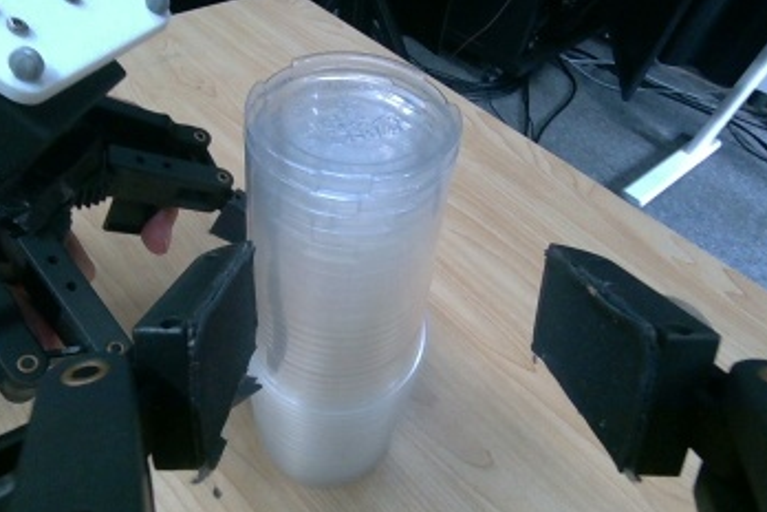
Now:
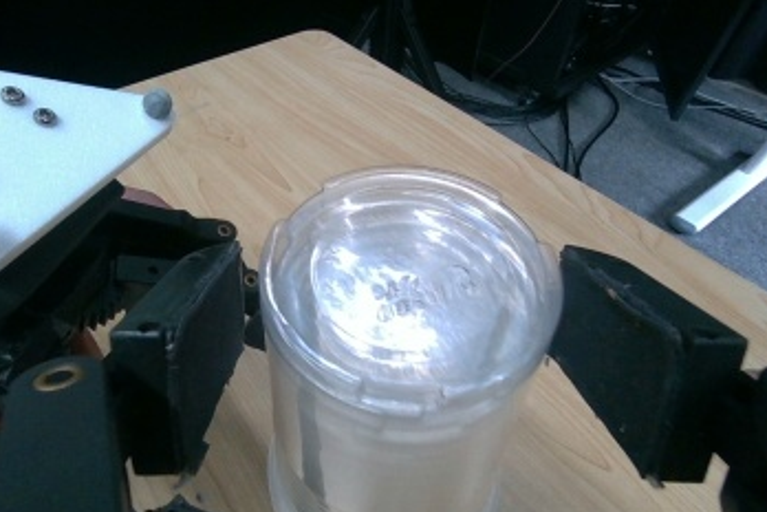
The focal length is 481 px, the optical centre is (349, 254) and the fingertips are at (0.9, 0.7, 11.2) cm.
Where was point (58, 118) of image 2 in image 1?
out of view
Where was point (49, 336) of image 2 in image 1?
[57, 197]
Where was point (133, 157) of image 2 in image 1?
[137, 40]
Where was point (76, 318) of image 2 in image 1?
[77, 188]
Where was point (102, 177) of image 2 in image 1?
[116, 47]
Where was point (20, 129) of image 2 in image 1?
[53, 1]
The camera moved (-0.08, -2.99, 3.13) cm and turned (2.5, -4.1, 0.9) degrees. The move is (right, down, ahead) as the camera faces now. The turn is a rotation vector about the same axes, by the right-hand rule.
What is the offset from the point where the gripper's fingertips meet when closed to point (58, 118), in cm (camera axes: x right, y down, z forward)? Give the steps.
In image 1: out of view, so can't triangulate
Estimated depth ≈ 10.0 cm
Right of the camera = (x - centre x) × depth / focal length = (58 - 349) × 10.0 / 481 = -6.0 cm
Down from the camera = (y - centre y) × depth / focal length = (118 - 254) × 10.0 / 481 = -2.8 cm
Offset = (right, down, depth) - fingertips = (-6.0, -2.8, 10.0) - (0.9, 0.7, 11.2) = (-6.9, -3.5, -1.2) cm
Between the fingers? no
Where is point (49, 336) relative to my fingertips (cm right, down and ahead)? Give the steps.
In image 1: (57, 197)
Lens distortion: small
Corrected for the turn = (57, 197) rotated by (-2.5, 4.1, -0.9) degrees = (103, 224)
Disparity in y = 224 - 336 = -112 px
Pixels from centre = 224 - 254 = -30 px
Depth = (focal length × move down - pixels from centre × move ahead) / disparity = (481 × (-2.99) - (-30) × 3.13) / (-112) = (-1438.19 - (-93.9)) / (-112) = -1344.29 / (-112) = 12.0 cm
Right of the camera = (x - centre x) × depth / focal length = (49 - 349) × 12.0 / 481 = -7.5 cm
Down from the camera = (y - centre y) × depth / focal length = (336 - 254) × 12.0 / 481 = 2.0 cm
Offset = (right, down, depth) - fingertips = (-7.5, 2.0, 12.0) - (0.9, 0.7, 11.2) = (-8.4, 1.3, 0.8) cm
Between the fingers? no
